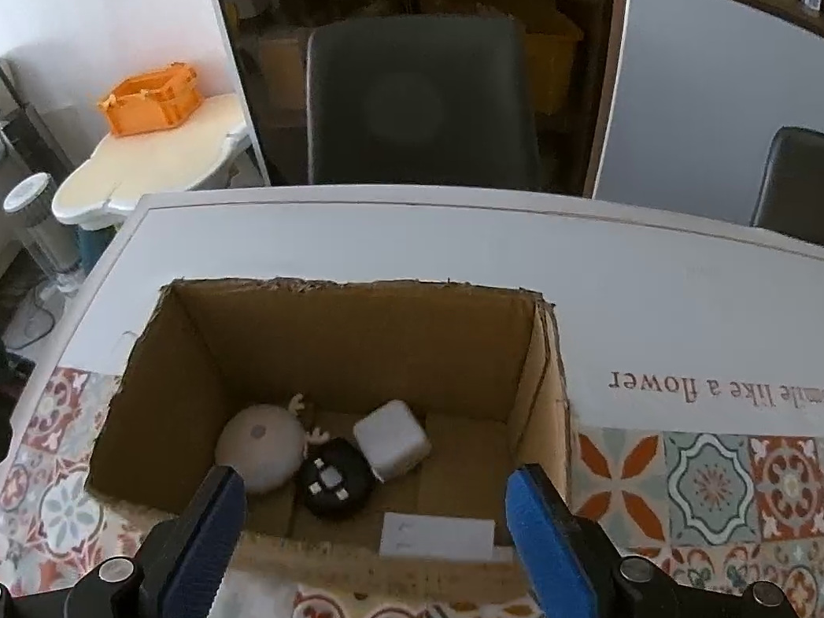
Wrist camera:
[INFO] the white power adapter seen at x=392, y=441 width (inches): 1.7
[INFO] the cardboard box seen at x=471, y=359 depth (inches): 12.0
